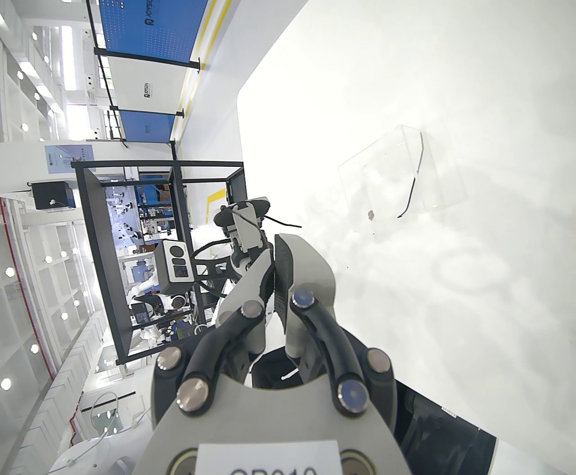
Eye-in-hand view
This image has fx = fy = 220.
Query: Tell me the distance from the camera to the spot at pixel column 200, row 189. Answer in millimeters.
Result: 3313
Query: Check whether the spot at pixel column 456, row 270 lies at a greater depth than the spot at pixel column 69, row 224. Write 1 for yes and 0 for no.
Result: 0
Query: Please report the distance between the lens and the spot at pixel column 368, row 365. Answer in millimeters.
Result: 67
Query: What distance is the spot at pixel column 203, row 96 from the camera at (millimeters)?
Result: 2679
